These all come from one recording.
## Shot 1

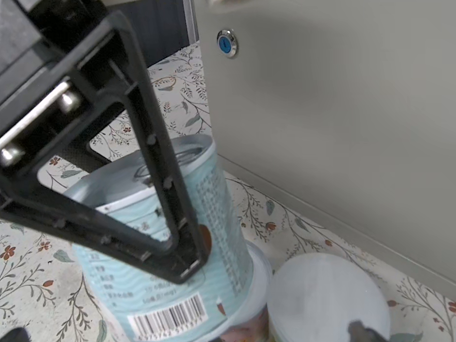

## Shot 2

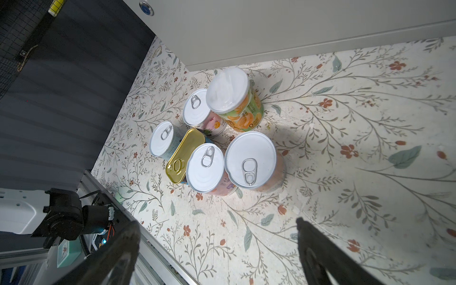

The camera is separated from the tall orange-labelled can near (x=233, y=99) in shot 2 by 23.3 centimeters.
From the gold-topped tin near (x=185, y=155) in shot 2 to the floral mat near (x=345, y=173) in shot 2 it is 24.8 centimeters.
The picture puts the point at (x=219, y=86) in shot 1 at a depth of 36.8 centimeters.
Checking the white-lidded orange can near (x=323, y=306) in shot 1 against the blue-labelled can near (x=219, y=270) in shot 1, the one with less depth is the blue-labelled can.
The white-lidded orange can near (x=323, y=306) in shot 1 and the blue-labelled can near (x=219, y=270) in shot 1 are 12.6 centimeters apart.
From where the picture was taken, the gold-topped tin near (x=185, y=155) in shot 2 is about 30.3 centimeters away.
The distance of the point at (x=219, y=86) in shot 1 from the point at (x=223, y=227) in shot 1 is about 26.3 centimeters.
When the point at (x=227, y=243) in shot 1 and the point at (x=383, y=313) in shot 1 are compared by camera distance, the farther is the point at (x=383, y=313) in shot 1.
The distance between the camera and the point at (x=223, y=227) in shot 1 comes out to 13.0 centimeters.
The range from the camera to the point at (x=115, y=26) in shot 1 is 7.8 centimeters.
